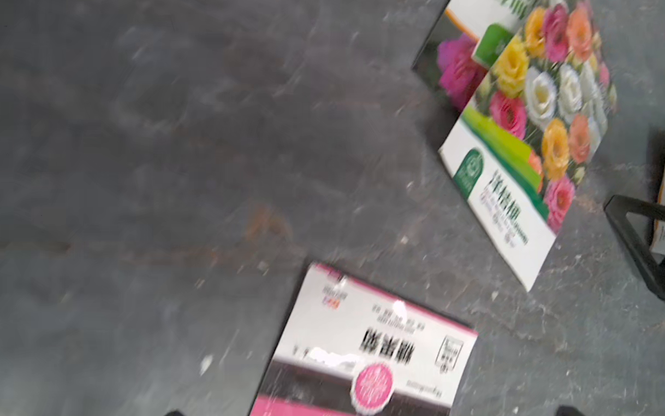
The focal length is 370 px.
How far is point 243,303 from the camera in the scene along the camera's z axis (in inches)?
6.25

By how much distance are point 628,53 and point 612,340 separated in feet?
0.721

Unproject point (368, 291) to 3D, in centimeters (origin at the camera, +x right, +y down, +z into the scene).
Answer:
(1.9, 3.9, 17.9)

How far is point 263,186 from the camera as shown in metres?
0.164

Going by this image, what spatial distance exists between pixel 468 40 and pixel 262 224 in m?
0.155

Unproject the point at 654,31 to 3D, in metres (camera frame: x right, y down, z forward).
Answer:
(0.283, -0.144, 0.301)

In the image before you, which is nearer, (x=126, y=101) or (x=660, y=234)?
(x=126, y=101)

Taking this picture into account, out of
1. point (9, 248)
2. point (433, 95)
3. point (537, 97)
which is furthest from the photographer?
point (537, 97)

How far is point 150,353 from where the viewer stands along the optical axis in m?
0.145

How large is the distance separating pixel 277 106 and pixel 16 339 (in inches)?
4.77

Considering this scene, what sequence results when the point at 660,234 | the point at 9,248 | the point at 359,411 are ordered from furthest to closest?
the point at 660,234, the point at 359,411, the point at 9,248

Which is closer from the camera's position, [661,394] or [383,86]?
[383,86]

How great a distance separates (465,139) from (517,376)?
15.0 centimetres

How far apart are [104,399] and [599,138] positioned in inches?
13.22

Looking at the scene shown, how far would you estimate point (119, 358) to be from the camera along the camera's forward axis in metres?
0.141

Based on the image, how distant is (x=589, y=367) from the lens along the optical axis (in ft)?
0.841

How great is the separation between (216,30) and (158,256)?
8.8 cm

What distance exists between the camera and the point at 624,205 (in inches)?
10.34

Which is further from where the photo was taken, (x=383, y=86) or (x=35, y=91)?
(x=383, y=86)

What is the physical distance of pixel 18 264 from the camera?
5.18 inches

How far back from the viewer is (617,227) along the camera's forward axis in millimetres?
265

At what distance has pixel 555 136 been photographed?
234 millimetres

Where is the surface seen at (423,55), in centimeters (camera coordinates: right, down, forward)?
(5.1, -7.7, 19.8)
